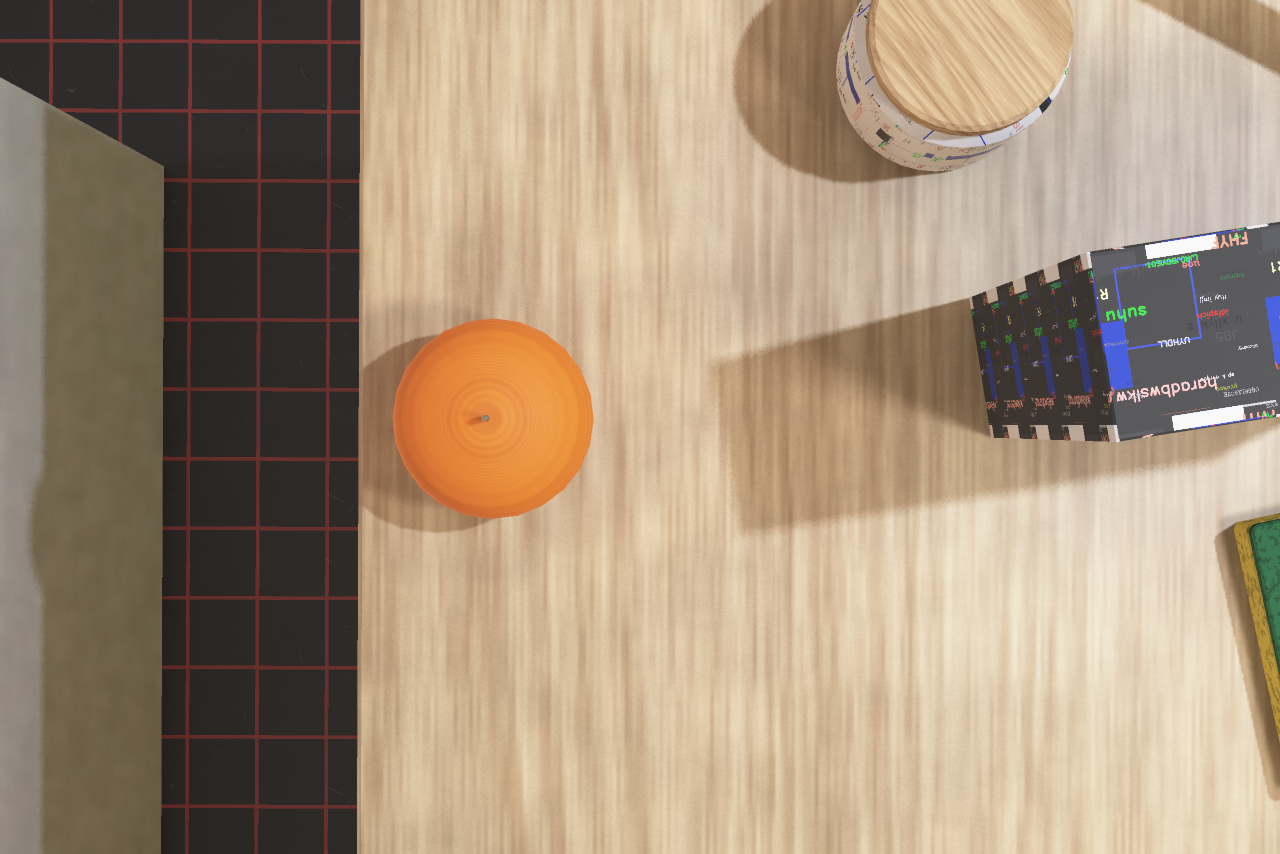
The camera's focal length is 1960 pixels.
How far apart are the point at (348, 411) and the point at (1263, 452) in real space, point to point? Approximately 34.9 inches.
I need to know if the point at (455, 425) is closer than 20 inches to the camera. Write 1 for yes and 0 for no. 0
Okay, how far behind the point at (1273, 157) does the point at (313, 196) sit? Approximately 28.8 inches.
